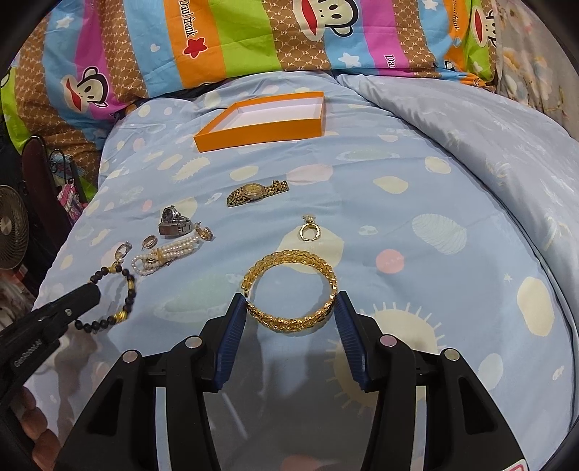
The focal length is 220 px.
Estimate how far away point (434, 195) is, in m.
0.18
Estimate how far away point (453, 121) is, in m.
0.23
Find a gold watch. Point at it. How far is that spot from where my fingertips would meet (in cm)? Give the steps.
Where the fingertips would meet: pixel (292, 305), depth ≈ 12.9 cm
Gold watch: pixel (252, 192), depth ≈ 21.2 cm
Forward = object depth − fingertip depth = 21.2 − 12.9 = 8.3 cm
Right of the fingertips ≈ -3.8 cm
Down from the fingertips ≈ -8.6 cm
Distance = √(forward² + right² + down²) = √(8.3² + (-3.8)² + (-8.6)²) = 12.5 cm
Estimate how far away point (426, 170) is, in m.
0.21
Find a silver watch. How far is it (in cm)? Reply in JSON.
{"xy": [173, 223], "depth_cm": 19.6}
